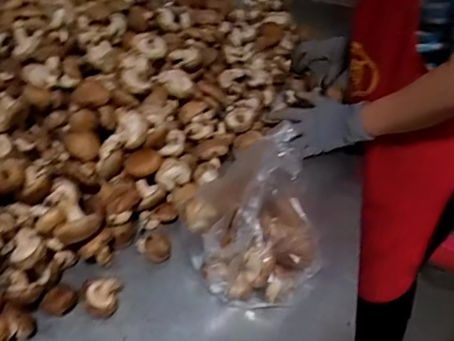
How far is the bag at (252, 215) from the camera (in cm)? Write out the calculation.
Endpoints: (249, 146), (281, 305)
Real size ≈ 19.8 cm
Size in pixels = √((281 − 249)² + (305 − 146)²) = 162 px
Focal length ≈ 460 px
Distance from the camera = focal length × real size ÷ size in pixels = 460 × 19.8 ÷ 162 = 56.2 cm
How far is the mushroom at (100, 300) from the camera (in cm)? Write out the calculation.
Endpoints: (103, 278), (103, 318)
Real size ≈ 4.9 cm
Size in pixels = 318 − 278 = 40 px
Distance from the camera = focal length × real size ÷ size in pixels = 460 × 4.9 ÷ 40 = 56.4 cm
